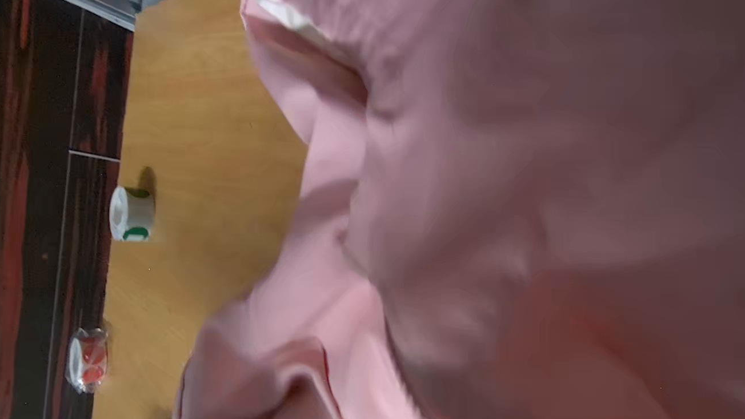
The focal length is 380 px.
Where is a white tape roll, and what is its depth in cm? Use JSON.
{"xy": [131, 202], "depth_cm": 39.6}
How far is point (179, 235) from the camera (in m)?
0.370
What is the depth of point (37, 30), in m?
0.472
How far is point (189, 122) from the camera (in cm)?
36.7
